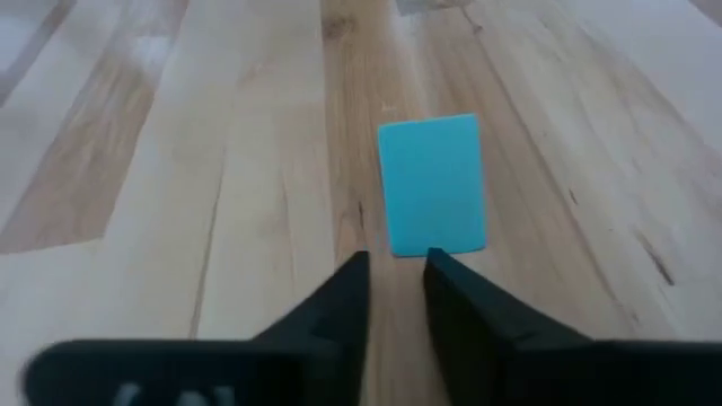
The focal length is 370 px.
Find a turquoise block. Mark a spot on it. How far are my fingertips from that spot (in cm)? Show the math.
Where the fingertips would meet: pixel (402, 268), depth ≈ 10.9 cm
Turquoise block: pixel (430, 148), depth ≈ 11.1 cm
Ahead = object depth - fingertip depth = 11.1 - 10.9 = 0.2 cm
Right of the fingertips ≈ 0.9 cm
Down from the fingertips ≈ -3.6 cm
Total distance = sqrt(ahead^2 + right^2 + down^2) = sqrt(0.2^2 + 0.9^2 + (-3.6)^2) = 3.7 cm
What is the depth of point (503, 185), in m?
0.125
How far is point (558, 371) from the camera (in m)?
0.046
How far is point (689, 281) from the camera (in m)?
0.099
